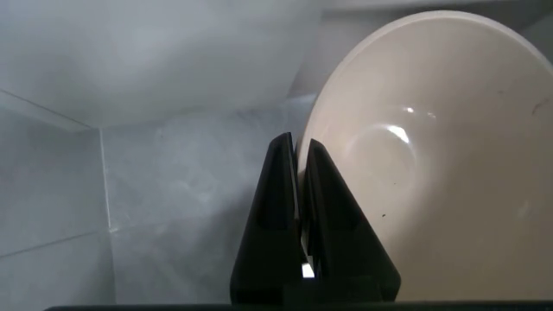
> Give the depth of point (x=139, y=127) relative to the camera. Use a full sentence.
Along the camera's viewing axis, point (x=139, y=127) is 659 millimeters out.
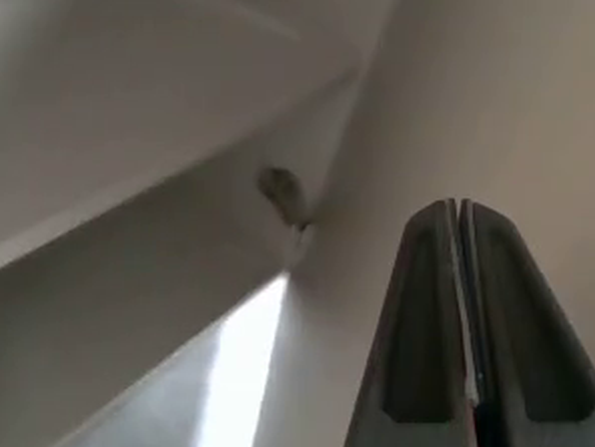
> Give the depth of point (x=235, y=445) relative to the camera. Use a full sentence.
Along the camera's viewing axis, point (x=235, y=445) is 721 millimeters out.
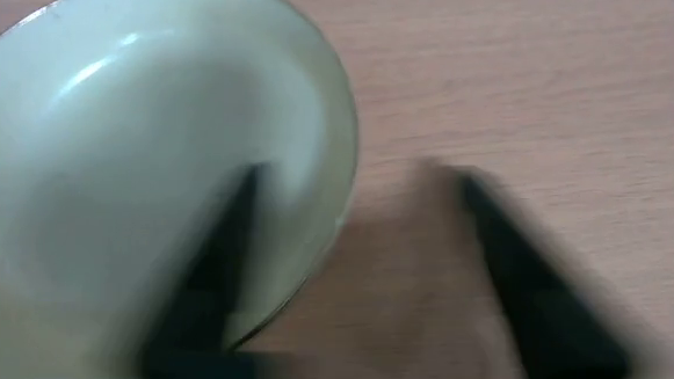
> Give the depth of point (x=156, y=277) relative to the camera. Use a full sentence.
Along the camera's viewing axis, point (x=156, y=277) is 128 millimeters out.
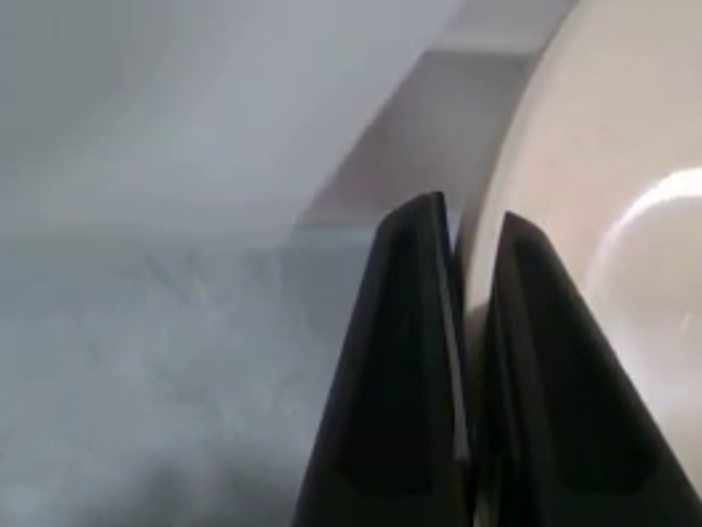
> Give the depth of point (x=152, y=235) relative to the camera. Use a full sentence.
Along the camera's viewing axis, point (x=152, y=235) is 631 millimeters out.
